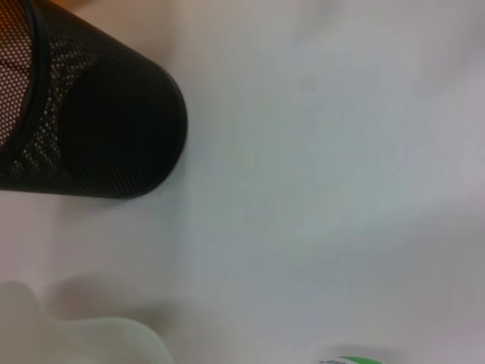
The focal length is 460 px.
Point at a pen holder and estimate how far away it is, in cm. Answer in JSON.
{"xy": [83, 130], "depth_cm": 17.7}
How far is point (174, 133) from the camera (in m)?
0.234
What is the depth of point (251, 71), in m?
0.233
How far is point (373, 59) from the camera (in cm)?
21.0
